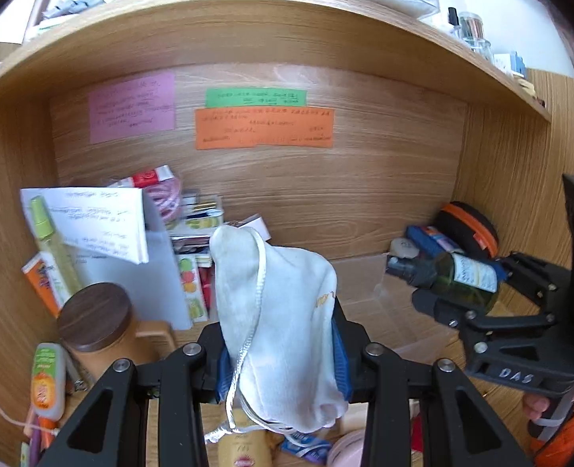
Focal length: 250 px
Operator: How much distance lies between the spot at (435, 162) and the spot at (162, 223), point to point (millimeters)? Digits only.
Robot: 493
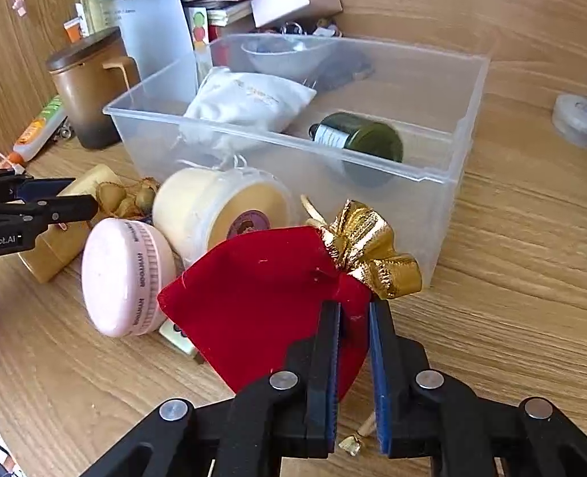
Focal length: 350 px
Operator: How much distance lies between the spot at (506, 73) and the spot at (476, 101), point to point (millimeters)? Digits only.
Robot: 202
